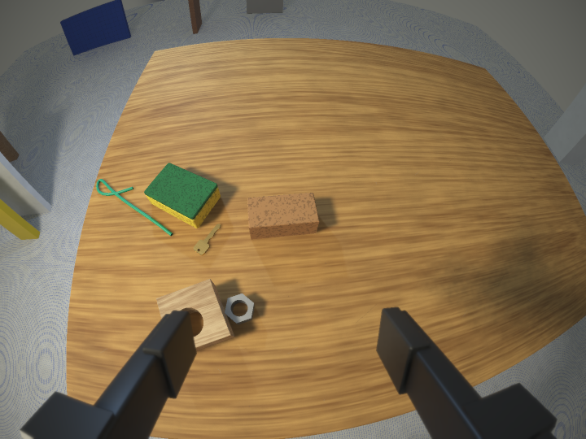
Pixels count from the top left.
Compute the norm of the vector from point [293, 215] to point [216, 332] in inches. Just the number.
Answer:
6.7
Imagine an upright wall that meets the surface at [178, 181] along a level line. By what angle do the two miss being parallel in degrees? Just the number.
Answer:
90
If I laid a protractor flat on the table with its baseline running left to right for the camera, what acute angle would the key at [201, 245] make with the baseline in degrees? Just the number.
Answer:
59
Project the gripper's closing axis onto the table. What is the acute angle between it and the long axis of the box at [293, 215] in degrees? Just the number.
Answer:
6
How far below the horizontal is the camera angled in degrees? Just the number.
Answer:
61
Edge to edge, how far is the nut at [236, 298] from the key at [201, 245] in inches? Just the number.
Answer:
2.9
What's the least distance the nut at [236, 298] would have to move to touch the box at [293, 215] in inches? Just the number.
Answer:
3.1
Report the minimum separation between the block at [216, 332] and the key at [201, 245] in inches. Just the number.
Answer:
1.8
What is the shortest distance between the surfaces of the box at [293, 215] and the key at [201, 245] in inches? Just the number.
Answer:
1.6
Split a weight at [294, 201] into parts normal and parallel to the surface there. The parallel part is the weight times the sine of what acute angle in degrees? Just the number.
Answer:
0
